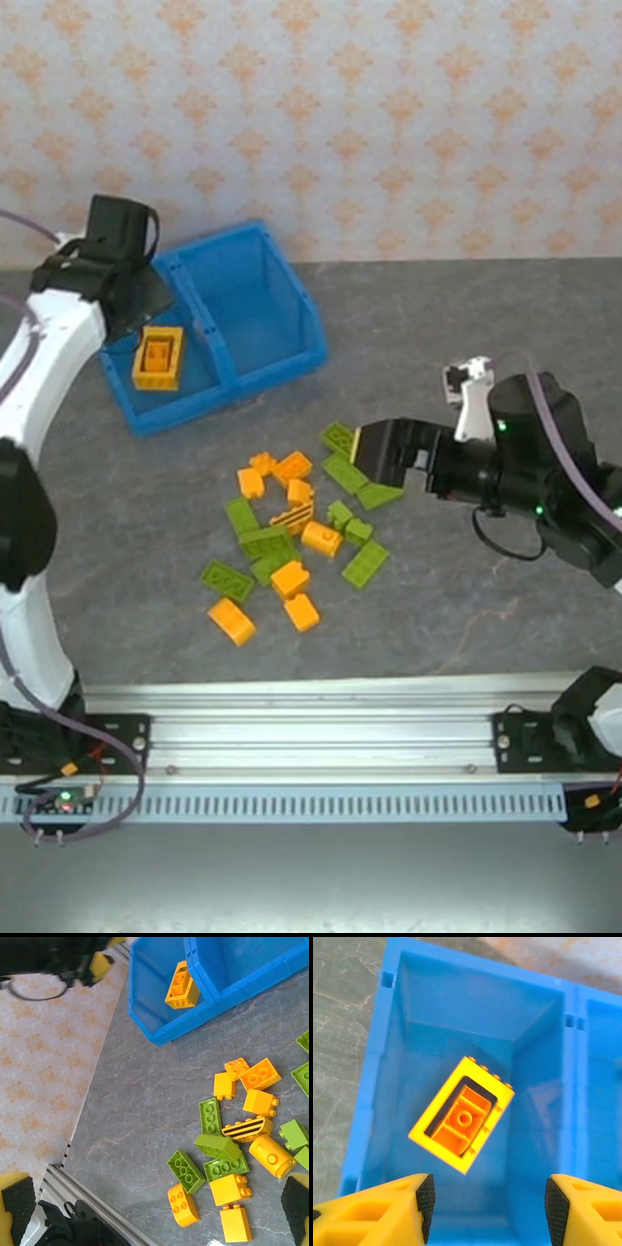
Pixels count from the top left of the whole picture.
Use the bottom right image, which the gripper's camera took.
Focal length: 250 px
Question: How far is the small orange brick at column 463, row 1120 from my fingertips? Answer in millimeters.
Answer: 152 mm.

